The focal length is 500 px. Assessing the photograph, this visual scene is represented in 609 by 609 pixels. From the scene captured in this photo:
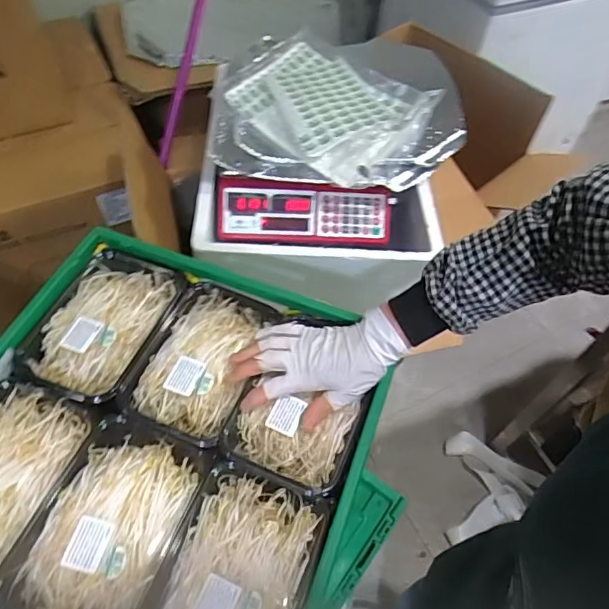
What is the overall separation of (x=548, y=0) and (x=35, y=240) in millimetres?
1860

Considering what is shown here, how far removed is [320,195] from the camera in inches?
35.68

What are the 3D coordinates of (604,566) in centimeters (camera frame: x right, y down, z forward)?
(14.8, 12.9, 24.7)

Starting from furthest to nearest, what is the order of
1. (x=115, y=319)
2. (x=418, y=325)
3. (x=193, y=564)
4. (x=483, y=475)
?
(x=483, y=475), (x=115, y=319), (x=418, y=325), (x=193, y=564)

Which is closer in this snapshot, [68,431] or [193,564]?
[193,564]

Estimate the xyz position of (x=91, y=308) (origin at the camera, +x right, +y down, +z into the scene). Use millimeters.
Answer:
(-244, 5, 574)

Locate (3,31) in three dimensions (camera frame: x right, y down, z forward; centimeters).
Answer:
(-68.3, -61.9, 114.1)

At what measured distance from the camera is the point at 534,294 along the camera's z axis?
466 mm

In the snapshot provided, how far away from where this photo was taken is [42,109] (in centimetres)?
129.8

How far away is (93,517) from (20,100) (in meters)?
1.160

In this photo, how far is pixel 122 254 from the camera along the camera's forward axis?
62.6 centimetres

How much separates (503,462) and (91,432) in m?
1.345

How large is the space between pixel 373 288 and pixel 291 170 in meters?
0.253

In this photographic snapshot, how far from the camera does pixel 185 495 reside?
474mm

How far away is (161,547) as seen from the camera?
1.442ft

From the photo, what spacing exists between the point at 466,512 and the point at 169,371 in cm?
122.6

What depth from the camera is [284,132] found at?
0.884 metres

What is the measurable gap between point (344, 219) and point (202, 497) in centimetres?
58.7

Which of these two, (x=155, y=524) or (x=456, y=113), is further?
(x=456, y=113)

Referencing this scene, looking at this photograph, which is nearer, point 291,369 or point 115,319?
point 291,369

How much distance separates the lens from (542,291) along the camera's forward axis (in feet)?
1.512

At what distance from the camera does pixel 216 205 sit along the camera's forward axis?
2.991 feet

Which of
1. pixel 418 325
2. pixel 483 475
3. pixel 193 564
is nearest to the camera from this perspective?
pixel 193 564
